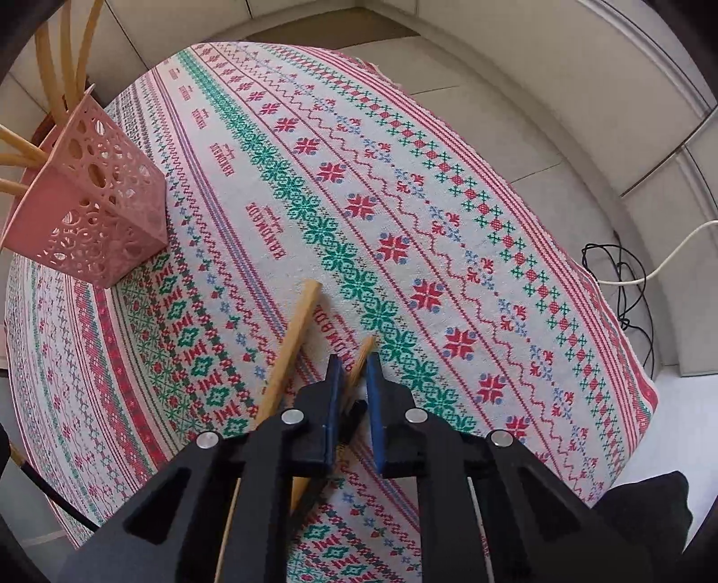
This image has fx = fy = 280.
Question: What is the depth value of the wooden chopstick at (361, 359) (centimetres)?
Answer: 12.4

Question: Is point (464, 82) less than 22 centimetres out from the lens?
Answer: No.

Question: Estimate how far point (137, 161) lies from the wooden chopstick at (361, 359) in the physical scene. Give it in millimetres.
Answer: 182

